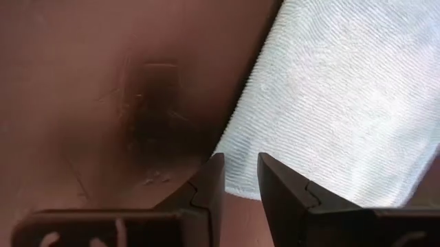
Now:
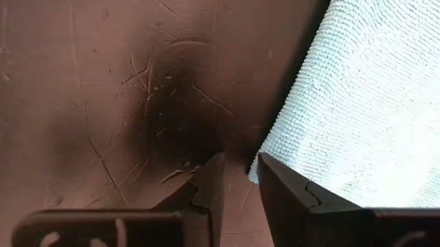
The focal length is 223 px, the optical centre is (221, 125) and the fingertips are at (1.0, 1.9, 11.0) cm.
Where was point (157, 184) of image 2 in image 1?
[130, 192]
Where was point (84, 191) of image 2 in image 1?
[59, 200]
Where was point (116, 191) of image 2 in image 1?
[89, 199]
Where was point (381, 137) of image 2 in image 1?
[325, 140]
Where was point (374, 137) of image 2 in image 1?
[318, 139]
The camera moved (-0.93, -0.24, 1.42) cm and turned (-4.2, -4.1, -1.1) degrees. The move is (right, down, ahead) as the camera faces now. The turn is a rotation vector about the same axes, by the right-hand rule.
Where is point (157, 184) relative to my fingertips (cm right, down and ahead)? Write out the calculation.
Same point in image 1: (130, 192)
Lens distortion: small
Without the rotation = (130, 192) rotated by (4.2, 4.1, 1.1) degrees = (149, 172)
Parallax in y = 172 - 184 = -12 px
Pixels from centre = 172 - 125 = 47 px
Depth = (focal length * move down - pixels from centre * move ahead) / parallax = (223 * (-0.24) - 47 * 1.42) / (-12) = (-53.52 - 66.74) / (-12) = -120.26 / (-12) = 10.0 cm
Right of the camera = (x - centre x) * depth / focal length = (157 - 221) * 10.0 / 223 = -2.9 cm
Down from the camera = (y - centre y) * depth / focal length = (184 - 125) * 10.0 / 223 = 2.6 cm
Offset = (right, down, depth) - fingertips = (-2.9, 2.6, 10.0) - (1.0, 1.9, 11.0) = (-3.9, 0.7, -1.0) cm
Would closing now pinch that exact spot? maybe
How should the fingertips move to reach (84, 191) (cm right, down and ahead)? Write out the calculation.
Same point in image 1: (59, 200)
Lens distortion: small
Without the rotation = (59, 200) rotated by (4.2, 4.1, 1.1) degrees = (84, 176)
Parallax in y = 176 - 191 = -15 px
Pixels from centre = 176 - 125 = 51 px
Depth = (focal length * move down - pixels from centre * move ahead) / parallax = (223 * (-0.24) - 51 * 1.42) / (-15) = (-53.52 - 72.42) / (-15) = -125.94 / (-15) = 8.4 cm
Right of the camera = (x - centre x) * depth / focal length = (84 - 221) * 8.4 / 223 = -5.2 cm
Down from the camera = (y - centre y) * depth / focal length = (191 - 125) * 8.4 / 223 = 2.5 cm
Offset = (right, down, depth) - fingertips = (-5.2, 2.5, 8.4) - (1.0, 1.9, 11.0) = (-6.2, 0.6, -2.6) cm
Would closing now pinch that exact spot? no
